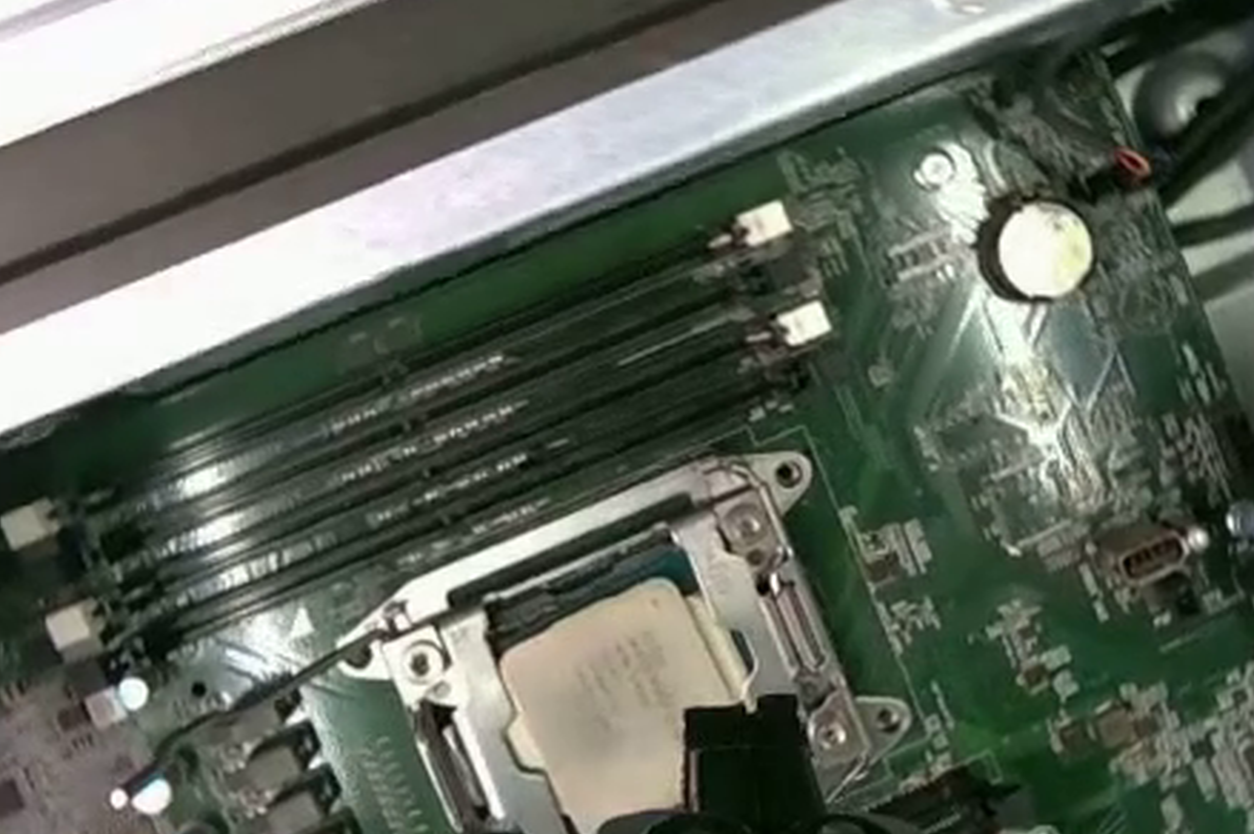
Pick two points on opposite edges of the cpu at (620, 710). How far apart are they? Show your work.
Actual size ≈ 4.3 cm
Opposite edges: (527, 764), (715, 656)
Apparent size = √((715 - 527)² + (764 - 656)²) = 217 px
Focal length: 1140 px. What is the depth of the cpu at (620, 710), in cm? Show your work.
Distance from the camera = focal length · actual size / apparent size = 1140 · 4.3 / 217 = 22.6 cm
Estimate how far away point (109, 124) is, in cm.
7.8
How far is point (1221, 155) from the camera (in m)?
0.251
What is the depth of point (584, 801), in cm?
22.3
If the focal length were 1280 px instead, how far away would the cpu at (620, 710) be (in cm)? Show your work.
Distance from the camera = focal length · actual size / apparent size = 1280 · 4.3 / 217 = 25.4 cm
